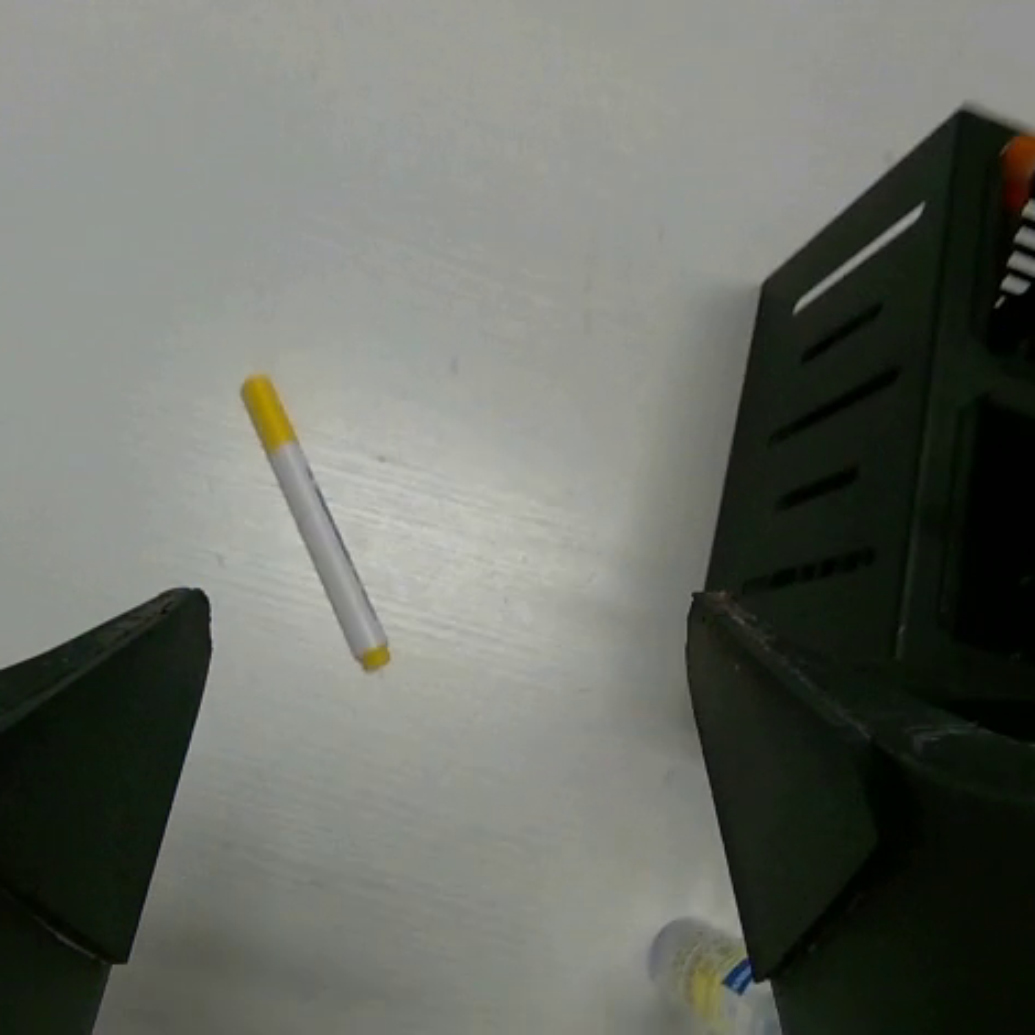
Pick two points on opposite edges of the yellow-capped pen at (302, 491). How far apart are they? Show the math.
Physical size ≈ 12.4 cm
Edges: (253, 377), (379, 668)
Apparent size = sqrt((379 - 253)^2 + (668 - 377)^2) = 317 px
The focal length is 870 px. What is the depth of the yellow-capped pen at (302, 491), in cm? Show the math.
Distance = focal length * physical size / apparent size = 870 * 12.4 / 317 = 34.0 cm
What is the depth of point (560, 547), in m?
0.358
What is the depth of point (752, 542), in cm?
33.8
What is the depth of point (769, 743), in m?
0.107
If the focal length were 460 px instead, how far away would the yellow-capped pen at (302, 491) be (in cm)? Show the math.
Distance = focal length * physical size / apparent size = 460 * 12.4 / 317 = 18.0 cm
